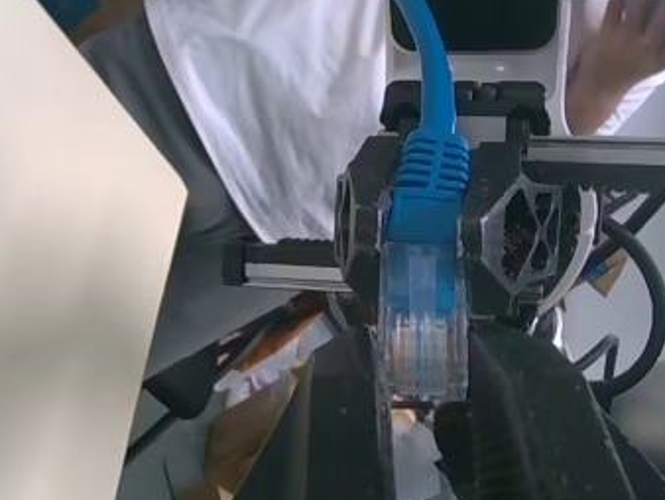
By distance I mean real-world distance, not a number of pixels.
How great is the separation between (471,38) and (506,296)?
0.097 metres

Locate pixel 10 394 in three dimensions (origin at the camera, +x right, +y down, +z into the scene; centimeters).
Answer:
(-12.3, 5.6, 29.8)

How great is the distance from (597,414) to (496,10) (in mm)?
141

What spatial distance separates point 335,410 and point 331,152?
759mm

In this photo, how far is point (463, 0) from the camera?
0.628 ft

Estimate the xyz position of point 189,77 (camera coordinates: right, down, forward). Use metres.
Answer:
(-0.145, -0.176, 0.807)

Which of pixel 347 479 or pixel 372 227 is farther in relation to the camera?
pixel 372 227

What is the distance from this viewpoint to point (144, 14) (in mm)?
831

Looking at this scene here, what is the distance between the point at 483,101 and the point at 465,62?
0.018 m

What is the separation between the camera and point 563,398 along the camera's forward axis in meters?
0.074

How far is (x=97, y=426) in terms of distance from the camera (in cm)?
33.6

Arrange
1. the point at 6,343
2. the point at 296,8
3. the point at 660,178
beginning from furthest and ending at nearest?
1. the point at 296,8
2. the point at 6,343
3. the point at 660,178

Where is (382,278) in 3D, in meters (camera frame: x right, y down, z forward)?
(0.007, 0.004, 0.106)

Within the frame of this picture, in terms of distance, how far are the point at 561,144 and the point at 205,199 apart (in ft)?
2.324

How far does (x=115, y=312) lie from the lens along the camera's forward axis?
0.406 m

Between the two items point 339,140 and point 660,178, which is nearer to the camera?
point 660,178

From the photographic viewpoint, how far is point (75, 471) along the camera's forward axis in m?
0.306

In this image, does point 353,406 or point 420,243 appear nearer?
point 353,406

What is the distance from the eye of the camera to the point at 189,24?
812 millimetres

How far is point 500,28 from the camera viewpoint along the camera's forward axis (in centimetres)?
19.4

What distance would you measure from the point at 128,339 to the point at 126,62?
19.60 inches

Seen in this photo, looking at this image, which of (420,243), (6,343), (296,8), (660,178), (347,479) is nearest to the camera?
(347,479)

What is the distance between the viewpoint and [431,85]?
127 millimetres
